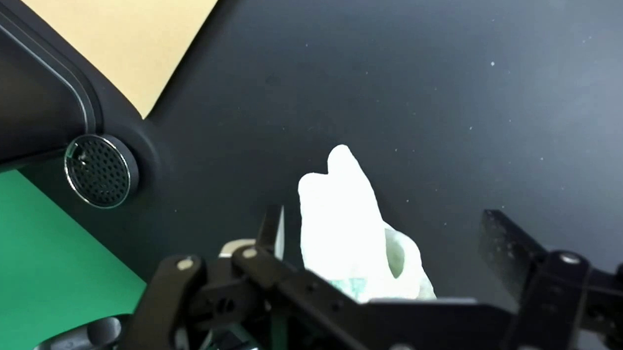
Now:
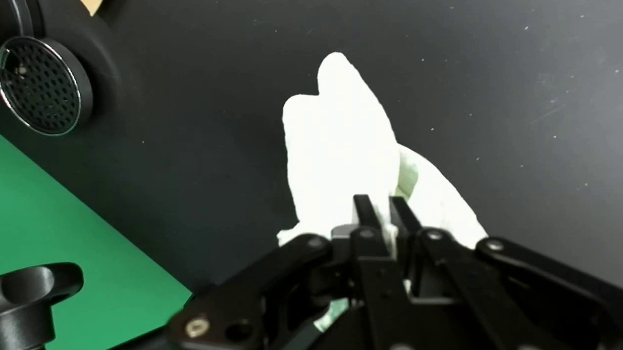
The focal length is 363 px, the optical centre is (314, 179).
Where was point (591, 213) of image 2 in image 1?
hidden
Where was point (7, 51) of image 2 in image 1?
[76, 145]
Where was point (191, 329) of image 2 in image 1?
on the gripper
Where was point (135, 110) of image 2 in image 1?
[170, 186]
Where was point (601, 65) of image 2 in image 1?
[529, 153]
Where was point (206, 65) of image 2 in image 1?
[229, 152]
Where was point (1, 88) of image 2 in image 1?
[67, 172]
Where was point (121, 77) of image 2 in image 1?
[161, 161]
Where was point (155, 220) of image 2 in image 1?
hidden
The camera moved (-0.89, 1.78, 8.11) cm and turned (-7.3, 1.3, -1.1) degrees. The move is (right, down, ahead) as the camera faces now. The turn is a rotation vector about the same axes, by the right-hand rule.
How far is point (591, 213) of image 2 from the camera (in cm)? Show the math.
Match in image 1: hidden, so can't triangulate
Depth ≈ 30.0 cm
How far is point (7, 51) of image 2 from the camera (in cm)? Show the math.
Match in image 1: (76, 145)
Lens distortion: small
Without the rotation = (76, 145) rotated by (7.3, -1.3, 1.1) degrees = (60, 92)
Disparity in x = 60 - 7 = 53 px
Pixels from centre = 60 - 314 = -254 px
Depth = (focal length · move right - pixels from centre · move ahead) / disparity = (363 · (-0.89) - (-254) · 8.11) / 53 = (-323.07 - (-2059.94)) / 53 = 1736.87 / 53 = 32.8 cm
